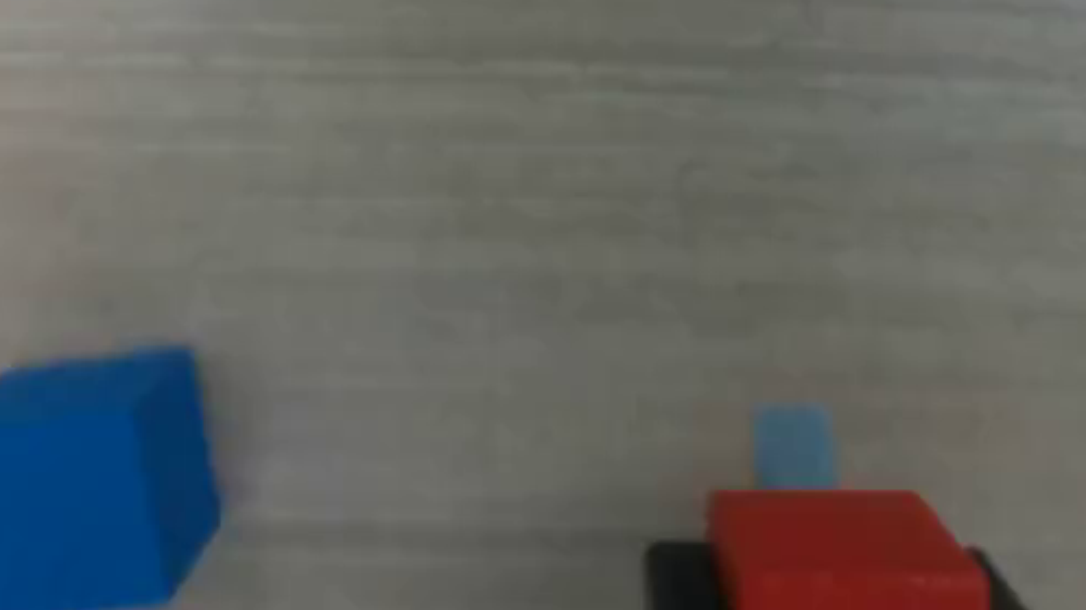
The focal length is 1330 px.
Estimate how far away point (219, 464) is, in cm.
18.1
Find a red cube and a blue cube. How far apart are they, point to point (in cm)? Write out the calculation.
Red cube: at (851, 584), depth ≈ 13.5 cm
Blue cube: at (68, 473), depth ≈ 15.3 cm
Difference in the image plane ≈ 8.5 cm
Depth difference = 15.3 − 13.5 = 1.8 cm
Total distance = √(difference in the image plane² + depth difference²) = √(8.5² + 1.8²) = 8.7 cm
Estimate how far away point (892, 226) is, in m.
0.176
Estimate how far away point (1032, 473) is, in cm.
18.1
